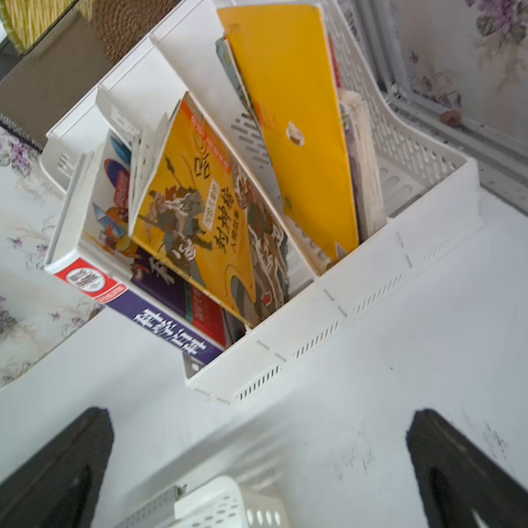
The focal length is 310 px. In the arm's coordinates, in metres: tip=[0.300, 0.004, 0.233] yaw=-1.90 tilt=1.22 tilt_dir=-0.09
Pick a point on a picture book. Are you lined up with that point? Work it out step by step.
Picture book: pixel (205, 222)
Spot straight below the gripper: (414, 488)
Offset right in the picture ≈ -0.091 m
Offset up in the picture ≈ 0.171 m
Picture right, in the arm's axes = (cos(yaw), sin(yaw)) = (cos(-1.90), sin(-1.90)) = (-0.323, -0.946)
Picture up, in the arm's axes = (-sin(yaw), cos(yaw)) = (0.946, -0.323)
Move = offset right × picture right + offset up × picture up = -0.091 × (-0.323, -0.946) + 0.171 × (0.946, -0.323) = (0.191, 0.031) m
Target = tip + move = (0.300, 0.004) + (0.191, 0.031) = (0.491, 0.035) m
Distance to move = √(0.191² + 0.031²) = 0.193 m
Lined up (within 0.02 m)? 0.193 ≥ 0.02, so no
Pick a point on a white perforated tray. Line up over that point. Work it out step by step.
White perforated tray: pixel (379, 262)
Spot straight below the gripper: (414, 488)
Offset right in the picture ≈ 0.027 m (measured in the arm's xy plane; from this camera angle, the point appears left of the landing spot)
Offset up in the picture ≈ 0.161 m
Picture right, in the arm's axes = (cos(yaw), sin(yaw)) = (cos(-1.90), sin(-1.90)) = (-0.323, -0.946)
Picture up, in the arm's axes = (-sin(yaw), cos(yaw)) = (0.946, -0.323)
Move = offset right × picture right + offset up × picture up = 0.027 × (-0.323, -0.946) + 0.161 × (0.946, -0.323) = (0.144, -0.078) m
Target = tip + move = (0.300, 0.004) + (0.144, -0.078) = (0.444, -0.074) m
Distance to move = √(0.144² + (-0.078)²) = 0.164 m
Lined up before moving (within 0.02 m)? 0.164 ≥ 0.02, so no
